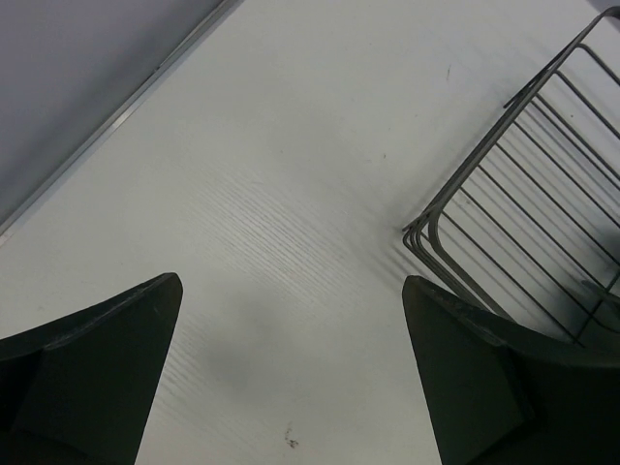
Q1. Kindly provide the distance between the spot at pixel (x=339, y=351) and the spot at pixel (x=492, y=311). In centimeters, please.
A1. 15.4 centimeters or so.

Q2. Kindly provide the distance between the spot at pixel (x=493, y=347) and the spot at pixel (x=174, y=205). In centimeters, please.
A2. 29.0 centimeters or so.

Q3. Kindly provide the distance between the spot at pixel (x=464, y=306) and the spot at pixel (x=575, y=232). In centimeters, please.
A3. 36.7 centimeters or so.

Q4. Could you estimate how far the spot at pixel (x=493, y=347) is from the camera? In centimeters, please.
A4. 7.9 centimeters, roughly.

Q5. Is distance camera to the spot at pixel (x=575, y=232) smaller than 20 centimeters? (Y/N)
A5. N

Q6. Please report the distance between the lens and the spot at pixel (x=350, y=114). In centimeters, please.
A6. 35.7 centimeters, roughly.

